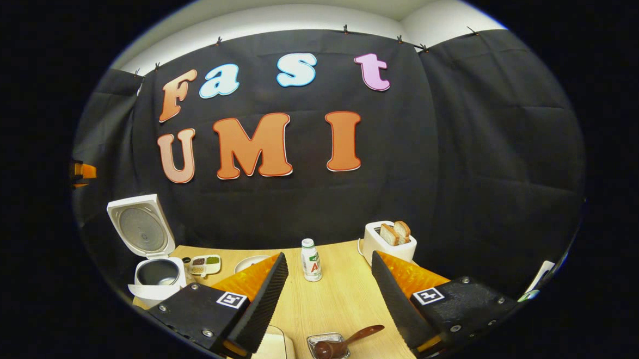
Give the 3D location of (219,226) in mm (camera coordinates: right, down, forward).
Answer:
(-516, 272, 759)

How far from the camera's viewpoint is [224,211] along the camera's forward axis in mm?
748

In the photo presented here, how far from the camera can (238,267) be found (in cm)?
56.2

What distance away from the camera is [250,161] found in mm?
714

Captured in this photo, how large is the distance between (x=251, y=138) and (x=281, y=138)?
0.13 meters

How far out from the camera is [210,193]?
0.73 meters

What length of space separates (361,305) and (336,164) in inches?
24.68

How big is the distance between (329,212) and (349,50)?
95.3cm

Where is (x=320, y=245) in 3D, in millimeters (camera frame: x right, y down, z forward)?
(4, 374, 817)

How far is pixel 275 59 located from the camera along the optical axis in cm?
63.1

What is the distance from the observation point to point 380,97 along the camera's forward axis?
0.72 meters

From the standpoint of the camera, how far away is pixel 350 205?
78.9 cm

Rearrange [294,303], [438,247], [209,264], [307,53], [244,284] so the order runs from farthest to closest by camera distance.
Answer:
[438,247] > [307,53] > [209,264] > [294,303] > [244,284]

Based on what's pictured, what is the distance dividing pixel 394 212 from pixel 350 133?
0.50 m

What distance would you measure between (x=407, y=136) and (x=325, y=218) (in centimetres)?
61.0

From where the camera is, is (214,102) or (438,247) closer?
(214,102)

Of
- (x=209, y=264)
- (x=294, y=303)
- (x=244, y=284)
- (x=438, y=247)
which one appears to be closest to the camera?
(x=244, y=284)

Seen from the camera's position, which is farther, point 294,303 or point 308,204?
point 308,204

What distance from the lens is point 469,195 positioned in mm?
589

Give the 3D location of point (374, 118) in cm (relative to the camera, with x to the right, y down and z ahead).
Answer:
(25.2, -32.0, 73.4)

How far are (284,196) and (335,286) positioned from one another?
1.559 feet

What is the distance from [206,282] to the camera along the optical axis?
455mm

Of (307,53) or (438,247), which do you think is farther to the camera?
(438,247)
